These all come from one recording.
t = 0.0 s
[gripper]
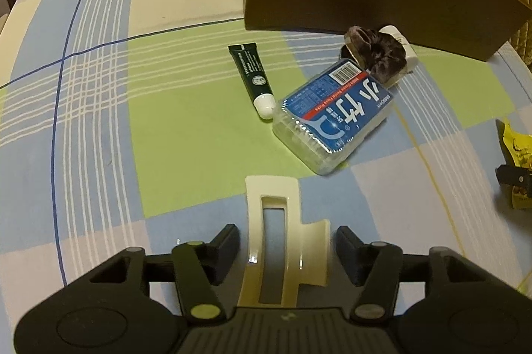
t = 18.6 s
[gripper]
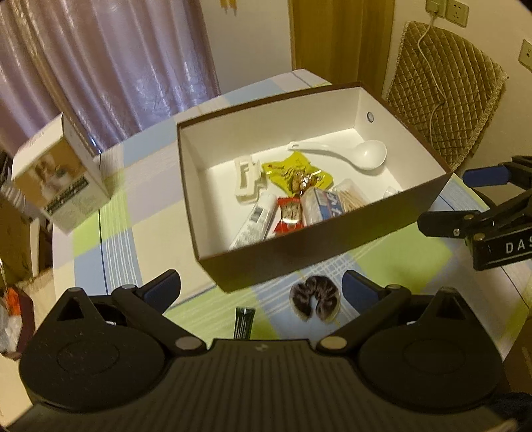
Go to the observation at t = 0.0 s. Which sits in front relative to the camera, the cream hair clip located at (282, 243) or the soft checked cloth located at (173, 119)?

The cream hair clip

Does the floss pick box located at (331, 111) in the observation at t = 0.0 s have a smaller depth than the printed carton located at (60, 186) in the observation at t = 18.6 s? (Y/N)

Y

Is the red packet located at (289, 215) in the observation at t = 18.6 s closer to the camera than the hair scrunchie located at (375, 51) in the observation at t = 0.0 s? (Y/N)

N

